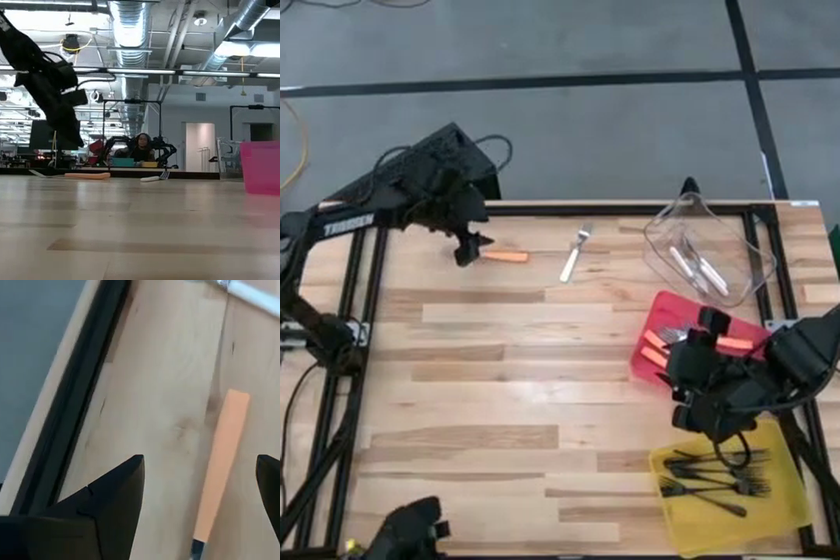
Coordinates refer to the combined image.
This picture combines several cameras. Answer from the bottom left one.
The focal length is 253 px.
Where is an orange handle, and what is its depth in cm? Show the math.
Location: (222, 463)
Endpoints: (200, 540), (239, 392)
Apparent size = √((239 − 200)² + (540 − 392)²) = 153 px
Real size ≈ 11.1 cm
Depth = focal length × real size ÷ apparent size = 253 × 11.1 ÷ 153 = 18.4 cm
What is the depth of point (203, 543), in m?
0.171
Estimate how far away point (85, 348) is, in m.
0.209
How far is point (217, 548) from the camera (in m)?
0.171
